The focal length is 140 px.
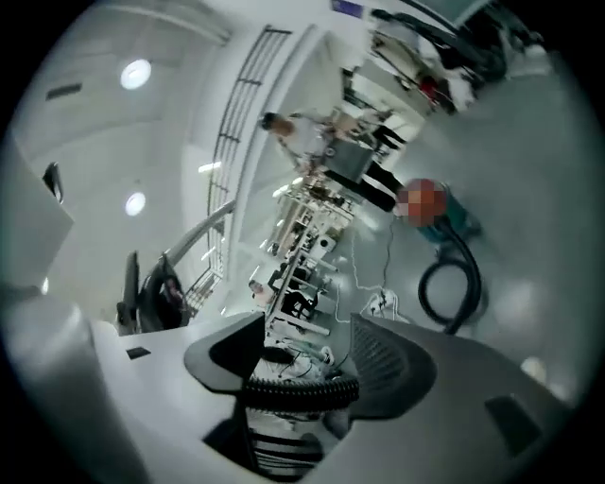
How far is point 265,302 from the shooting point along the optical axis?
2.39 metres

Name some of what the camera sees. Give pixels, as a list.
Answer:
- hose coil (450, 283)

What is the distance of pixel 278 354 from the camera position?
2.986ft
